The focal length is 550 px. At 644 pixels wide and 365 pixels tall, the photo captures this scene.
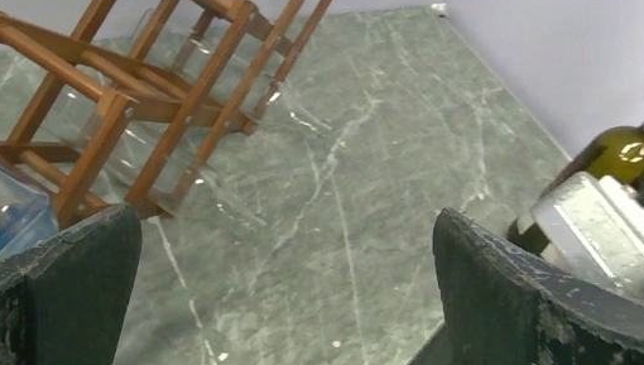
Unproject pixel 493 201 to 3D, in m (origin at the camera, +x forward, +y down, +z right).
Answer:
(0.730, 0.024, 0.226)

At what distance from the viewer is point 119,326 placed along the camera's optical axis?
0.13 meters

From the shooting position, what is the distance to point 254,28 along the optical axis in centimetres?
51.4

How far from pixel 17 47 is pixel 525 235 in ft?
1.83

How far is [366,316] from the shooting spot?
22.71 inches

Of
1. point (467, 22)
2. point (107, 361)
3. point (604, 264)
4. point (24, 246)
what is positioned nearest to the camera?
point (107, 361)

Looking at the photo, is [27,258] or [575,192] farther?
[575,192]

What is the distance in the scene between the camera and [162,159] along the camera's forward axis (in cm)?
46.2

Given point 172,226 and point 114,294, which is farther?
point 172,226

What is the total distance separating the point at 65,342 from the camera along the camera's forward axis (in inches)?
4.01

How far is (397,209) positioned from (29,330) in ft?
1.98

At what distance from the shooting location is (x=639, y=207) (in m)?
0.18

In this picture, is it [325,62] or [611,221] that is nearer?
[611,221]

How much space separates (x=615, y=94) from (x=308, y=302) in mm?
562

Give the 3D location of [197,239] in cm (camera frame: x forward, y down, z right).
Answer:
(57.3, 5.9, -13.0)

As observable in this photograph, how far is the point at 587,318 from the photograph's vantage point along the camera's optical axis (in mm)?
78

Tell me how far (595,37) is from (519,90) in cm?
16.1

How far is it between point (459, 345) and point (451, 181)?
62.0 cm

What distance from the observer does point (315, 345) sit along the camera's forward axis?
542 millimetres

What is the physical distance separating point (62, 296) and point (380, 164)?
2.054 ft

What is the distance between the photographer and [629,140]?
53.4 cm

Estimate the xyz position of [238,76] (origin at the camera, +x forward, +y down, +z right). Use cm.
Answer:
(55.6, -11.0, -8.7)

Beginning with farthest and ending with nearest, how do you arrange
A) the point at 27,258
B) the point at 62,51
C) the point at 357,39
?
the point at 357,39
the point at 62,51
the point at 27,258
